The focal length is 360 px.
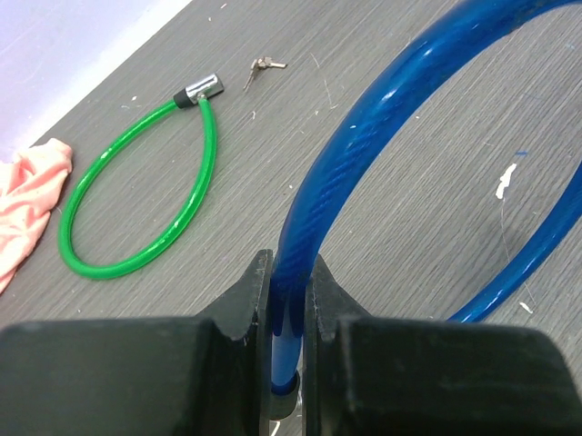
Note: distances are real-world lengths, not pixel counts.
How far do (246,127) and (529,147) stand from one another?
255 millimetres

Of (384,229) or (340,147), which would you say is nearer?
(340,147)

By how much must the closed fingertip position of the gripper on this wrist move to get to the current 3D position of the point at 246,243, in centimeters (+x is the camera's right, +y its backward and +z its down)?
(-3.5, -15.5, 0.4)

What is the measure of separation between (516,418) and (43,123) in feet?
2.180

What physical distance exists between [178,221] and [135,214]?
7.2cm

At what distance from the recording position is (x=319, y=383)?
0.062 m

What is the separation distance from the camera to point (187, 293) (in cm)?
30.1

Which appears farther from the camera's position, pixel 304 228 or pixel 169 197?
pixel 169 197

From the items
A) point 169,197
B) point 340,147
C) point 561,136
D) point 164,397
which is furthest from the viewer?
point 169,197

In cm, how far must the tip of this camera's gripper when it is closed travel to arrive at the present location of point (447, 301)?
13.5

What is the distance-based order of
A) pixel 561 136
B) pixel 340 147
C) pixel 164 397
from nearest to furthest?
pixel 164 397 < pixel 340 147 < pixel 561 136

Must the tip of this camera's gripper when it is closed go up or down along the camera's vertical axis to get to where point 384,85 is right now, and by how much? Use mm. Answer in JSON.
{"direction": "up", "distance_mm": 46}

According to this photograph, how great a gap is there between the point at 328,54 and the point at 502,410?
411mm

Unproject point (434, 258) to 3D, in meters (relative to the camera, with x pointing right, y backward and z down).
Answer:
(0.099, -0.245, 0.027)

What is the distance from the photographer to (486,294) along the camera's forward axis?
216mm

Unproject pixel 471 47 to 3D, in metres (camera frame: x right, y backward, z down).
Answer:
(0.039, -0.076, -0.037)

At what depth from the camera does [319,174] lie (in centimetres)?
8.6

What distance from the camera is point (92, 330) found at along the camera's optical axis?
0.034 metres

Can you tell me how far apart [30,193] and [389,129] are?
460 mm

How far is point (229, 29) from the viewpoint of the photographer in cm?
48.7

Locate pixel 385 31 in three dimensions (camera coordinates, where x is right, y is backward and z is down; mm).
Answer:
(100, -376, -200)

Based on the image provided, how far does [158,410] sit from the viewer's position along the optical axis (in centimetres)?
3.0

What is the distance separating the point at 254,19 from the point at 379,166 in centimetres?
31.5

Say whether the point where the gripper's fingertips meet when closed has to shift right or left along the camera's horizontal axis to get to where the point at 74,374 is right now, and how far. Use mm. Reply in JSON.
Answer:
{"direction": "left", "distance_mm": 17}

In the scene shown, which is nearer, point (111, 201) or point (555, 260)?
point (555, 260)

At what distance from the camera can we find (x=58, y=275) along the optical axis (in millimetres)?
367

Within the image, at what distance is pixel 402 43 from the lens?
0.358 m
